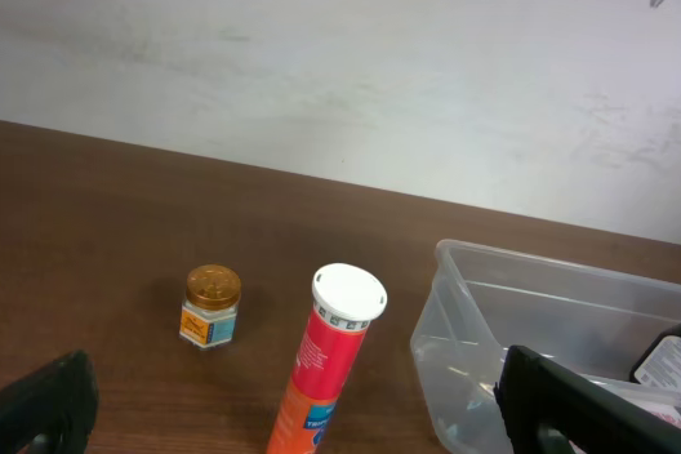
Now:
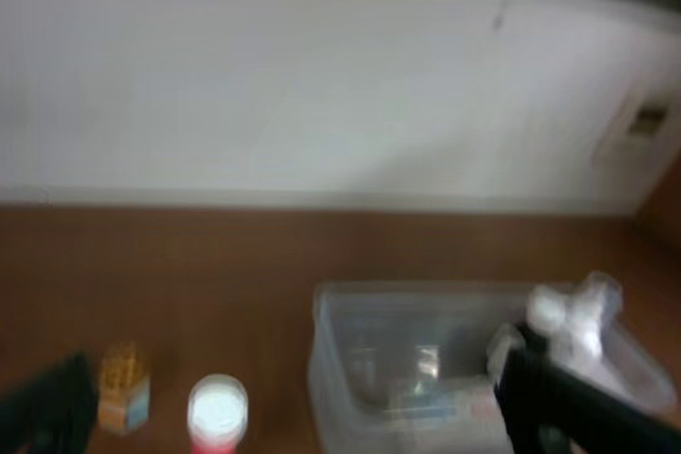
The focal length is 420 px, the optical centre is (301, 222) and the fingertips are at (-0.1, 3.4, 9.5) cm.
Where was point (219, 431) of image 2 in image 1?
[352, 314]
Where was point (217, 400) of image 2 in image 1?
[350, 278]
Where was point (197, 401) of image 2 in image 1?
[327, 274]
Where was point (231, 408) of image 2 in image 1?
[368, 289]
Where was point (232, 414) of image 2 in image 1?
[370, 295]
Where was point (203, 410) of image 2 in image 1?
[331, 287]
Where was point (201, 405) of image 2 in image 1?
[329, 280]
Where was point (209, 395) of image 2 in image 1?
[339, 270]
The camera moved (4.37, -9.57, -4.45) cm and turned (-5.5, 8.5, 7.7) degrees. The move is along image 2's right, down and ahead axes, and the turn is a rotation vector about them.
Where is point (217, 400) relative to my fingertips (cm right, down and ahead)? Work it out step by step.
In image 1: (350, 278)
Lens distortion: small
Without the rotation = (350, 278) rotated by (5.5, -8.5, -7.7) degrees = (292, 234)
Shift in y = 234 - 400 = -166 px
Pixels from centre = 234 - 222 = 12 px
Depth = (focal length * move down - pixels from centre * move ahead) / shift = (420 * (-9.57) - 12 * (-4.45)) / (-166) = (-4019.4 - (-53.4)) / (-166) = -3966 / (-166) = 23.9 cm
Right of the camera = (x - centre x) * depth / focal length = (217 - 301) * 23.9 / 420 = -4.8 cm
Down from the camera = (y - centre y) * depth / focal length = (400 - 222) * 23.9 / 420 = 10.1 cm
From the fingertips = (right, down, depth) - fingertips = (-4.8, 10.1, 23.9) - (-0.1, 3.4, 9.5) = (-4.7, 6.7, 14.4) cm
Would closing now pinch that exact spot? no
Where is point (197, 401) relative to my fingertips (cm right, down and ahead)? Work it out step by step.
In image 1: (327, 274)
Lens distortion: small
Without the rotation = (327, 274) rotated by (5.5, -8.5, -7.7) degrees = (269, 234)
Shift in y = 234 - 401 = -167 px
Pixels from centre = 234 - 222 = 12 px
Depth = (focal length * move down - pixels from centre * move ahead) / shift = (420 * (-9.57) - 12 * (-4.45)) / (-167) = (-4019.4 - (-53.4)) / (-167) = -3966 / (-167) = 23.7 cm
Right of the camera = (x - centre x) * depth / focal length = (197 - 301) * 23.7 / 420 = -5.9 cm
Down from the camera = (y - centre y) * depth / focal length = (401 - 222) * 23.7 / 420 = 10.1 cm
From the fingertips = (right, down, depth) - fingertips = (-5.9, 10.1, 23.7) - (-0.1, 3.4, 9.5) = (-5.8, 6.7, 14.2) cm
Would closing now pinch that exact spot? no
